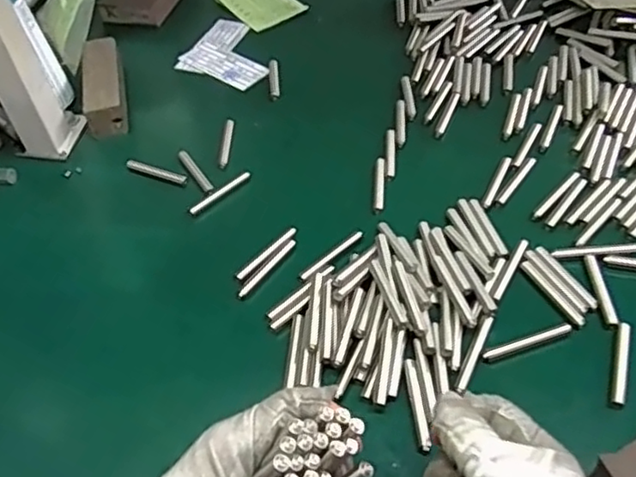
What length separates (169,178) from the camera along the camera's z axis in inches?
21.84

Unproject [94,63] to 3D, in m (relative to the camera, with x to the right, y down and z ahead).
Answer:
(-0.213, -0.168, 0.647)

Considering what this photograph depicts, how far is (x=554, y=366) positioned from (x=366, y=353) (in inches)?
4.57

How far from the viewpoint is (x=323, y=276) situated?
17.91 inches

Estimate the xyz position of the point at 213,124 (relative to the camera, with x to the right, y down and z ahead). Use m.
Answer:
(-0.093, -0.101, 0.597)

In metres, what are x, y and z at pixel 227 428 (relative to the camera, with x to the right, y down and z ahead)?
(-0.042, 0.090, 0.317)

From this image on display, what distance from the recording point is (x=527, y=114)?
56.6 cm

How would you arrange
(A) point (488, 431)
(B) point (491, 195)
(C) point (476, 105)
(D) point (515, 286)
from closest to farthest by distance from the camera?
(A) point (488, 431), (D) point (515, 286), (B) point (491, 195), (C) point (476, 105)

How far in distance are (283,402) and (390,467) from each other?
0.09 m

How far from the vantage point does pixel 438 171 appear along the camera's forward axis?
1.735 ft

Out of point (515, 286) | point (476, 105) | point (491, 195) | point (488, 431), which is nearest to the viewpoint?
point (488, 431)

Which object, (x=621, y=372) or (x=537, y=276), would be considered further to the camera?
(x=537, y=276)

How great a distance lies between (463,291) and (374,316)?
0.06 meters

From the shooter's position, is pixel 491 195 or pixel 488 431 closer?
pixel 488 431

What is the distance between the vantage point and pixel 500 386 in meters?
0.40

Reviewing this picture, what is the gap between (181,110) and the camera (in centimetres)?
62.2

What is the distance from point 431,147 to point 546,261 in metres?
0.15

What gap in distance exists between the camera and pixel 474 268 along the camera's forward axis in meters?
0.45

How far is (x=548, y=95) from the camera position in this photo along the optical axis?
22.96 inches

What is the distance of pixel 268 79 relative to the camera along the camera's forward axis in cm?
64.4

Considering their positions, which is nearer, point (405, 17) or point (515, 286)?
point (515, 286)

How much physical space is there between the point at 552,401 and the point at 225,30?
518 millimetres

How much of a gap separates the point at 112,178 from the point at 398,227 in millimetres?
248
